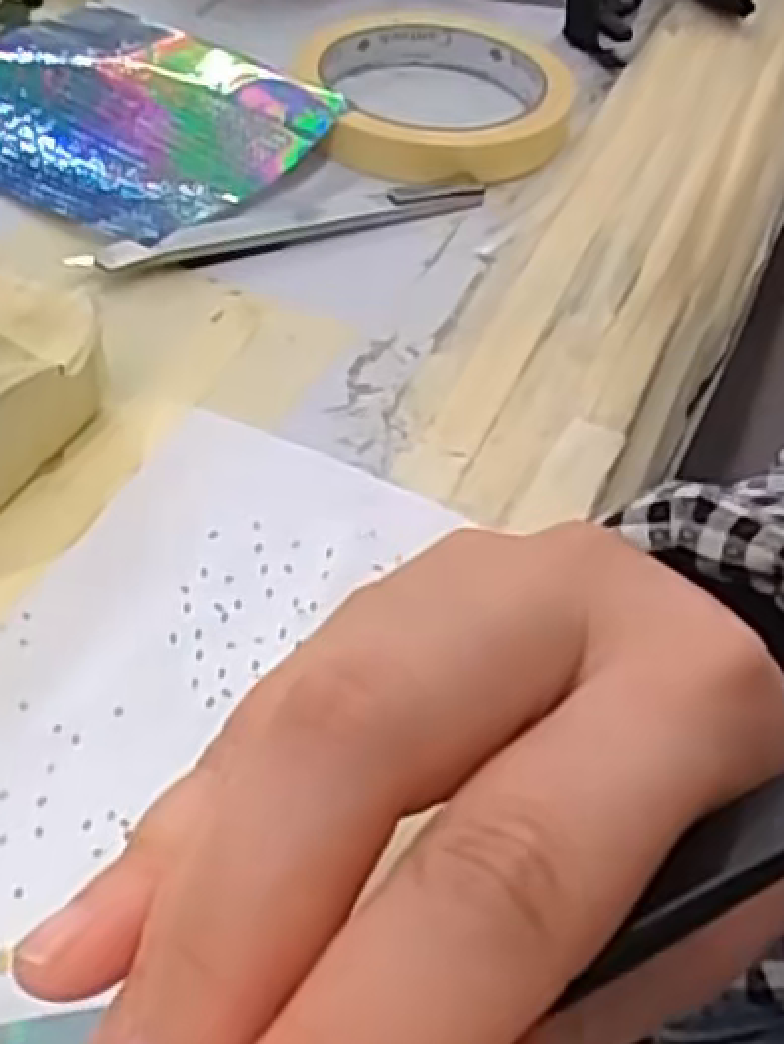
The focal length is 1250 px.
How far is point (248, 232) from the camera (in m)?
0.374
